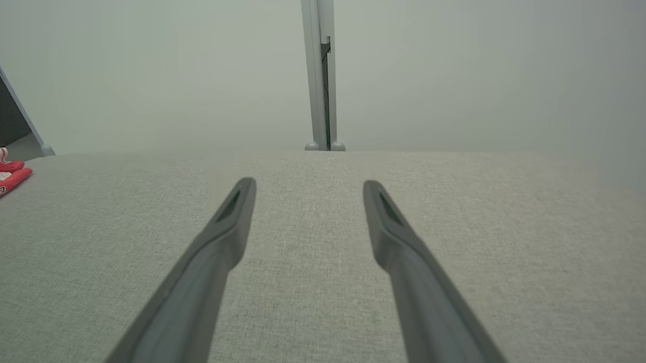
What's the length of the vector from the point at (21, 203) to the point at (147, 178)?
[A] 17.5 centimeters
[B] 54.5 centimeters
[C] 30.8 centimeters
[A]
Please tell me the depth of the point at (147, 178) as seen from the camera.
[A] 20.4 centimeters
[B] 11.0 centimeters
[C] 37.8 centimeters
[C]
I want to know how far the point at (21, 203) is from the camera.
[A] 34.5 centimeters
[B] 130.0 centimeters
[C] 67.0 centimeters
[A]
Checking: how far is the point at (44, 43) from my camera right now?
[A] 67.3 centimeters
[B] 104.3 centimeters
[A]
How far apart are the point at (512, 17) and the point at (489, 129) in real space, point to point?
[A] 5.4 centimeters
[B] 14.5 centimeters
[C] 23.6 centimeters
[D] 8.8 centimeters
[C]
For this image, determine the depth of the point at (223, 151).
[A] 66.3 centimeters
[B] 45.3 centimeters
[B]
